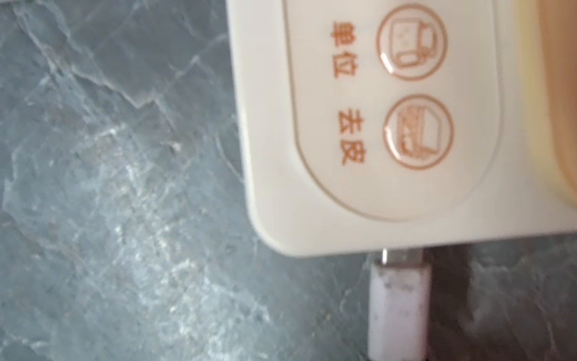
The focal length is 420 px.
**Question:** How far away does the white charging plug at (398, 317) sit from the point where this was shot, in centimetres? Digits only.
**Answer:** 8.2

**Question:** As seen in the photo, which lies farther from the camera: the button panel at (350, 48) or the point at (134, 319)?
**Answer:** point at (134, 319)

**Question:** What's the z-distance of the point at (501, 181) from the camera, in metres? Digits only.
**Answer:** 0.069

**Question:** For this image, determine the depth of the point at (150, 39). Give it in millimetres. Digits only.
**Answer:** 101

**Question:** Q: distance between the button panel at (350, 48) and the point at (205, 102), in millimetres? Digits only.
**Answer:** 40

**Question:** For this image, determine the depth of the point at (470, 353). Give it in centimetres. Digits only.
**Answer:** 9.4

